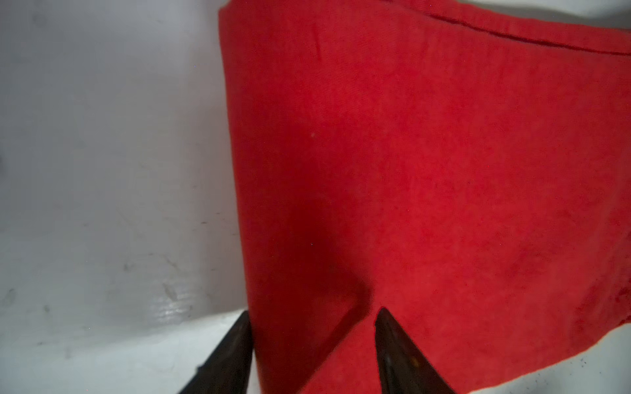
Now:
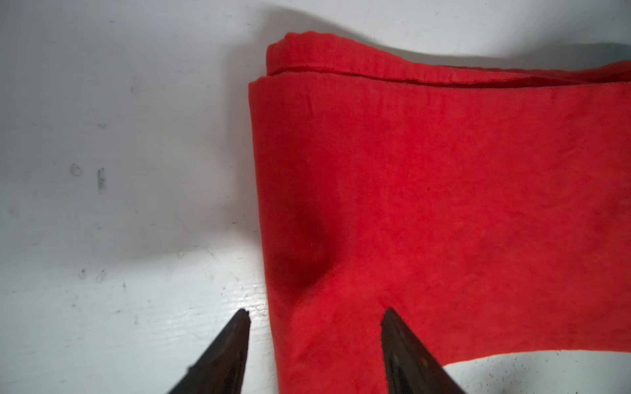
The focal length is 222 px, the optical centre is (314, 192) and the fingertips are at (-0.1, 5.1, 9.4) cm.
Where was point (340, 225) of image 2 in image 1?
[352, 223]
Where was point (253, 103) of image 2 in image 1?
[227, 41]
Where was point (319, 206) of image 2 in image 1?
[325, 195]
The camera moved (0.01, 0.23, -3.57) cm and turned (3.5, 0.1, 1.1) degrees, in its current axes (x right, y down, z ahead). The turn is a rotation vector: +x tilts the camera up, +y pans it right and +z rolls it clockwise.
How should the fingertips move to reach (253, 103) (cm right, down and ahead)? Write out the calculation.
In image 1: (227, 41)
Lens distortion: small
With the camera's turn undone = (227, 41) rotated by (-3.5, -0.1, -1.1) degrees = (227, 62)
Parallax in y = 62 - 103 = -41 px
Pixels from centre = 62 - 192 = -130 px
Depth = (focal length · move down - pixels from centre · move ahead) / parallax = (222 · 0.23 - (-130) · (-3.57)) / (-41) = (51.06 - 464.1) / (-41) = -413.04 / (-41) = 10.1 cm
Right of the camera ≈ -2.8 cm
Down from the camera ≈ -3.8 cm
From the fingertips = (right, down, depth) - fingertips = (-2.8, -3.8, 10.1) - (-0.1, 5.1, 9.4) = (-2.7, -8.9, 0.7) cm
Between the fingers? no
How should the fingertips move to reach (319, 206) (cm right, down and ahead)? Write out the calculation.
In image 1: (325, 195)
Lens distortion: small
With the camera's turn undone = (325, 195) rotated by (-3.5, -0.1, -1.1) degrees = (325, 208)
Parallax in x = 325 - 319 = 6 px, too small to triangulate
Estimated depth ≈ 11.6 cm
Right of the camera = (x - centre x) · depth / focal length = (319 - 314) · 11.6 / 222 = 0.3 cm
Down from the camera = (y - centre y) · depth / focal length = (206 - 192) · 11.6 / 222 = 0.7 cm
From the fingertips = (right, down, depth) - fingertips = (0.3, 0.7, 11.6) - (-0.1, 5.1, 9.4) = (0.4, -4.4, 2.2) cm
Between the fingers? no
